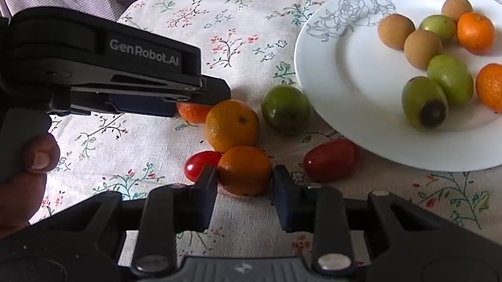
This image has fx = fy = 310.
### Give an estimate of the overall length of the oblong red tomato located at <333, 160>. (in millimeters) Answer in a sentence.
End to end, the oblong red tomato located at <333, 160> spans about 32 mm.

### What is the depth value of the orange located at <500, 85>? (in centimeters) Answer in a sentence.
The range from the camera to the orange located at <500, 85> is 13 cm.

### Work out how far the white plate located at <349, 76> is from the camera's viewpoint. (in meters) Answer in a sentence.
In this image, the depth of the white plate located at <349, 76> is roughly 0.21 m.

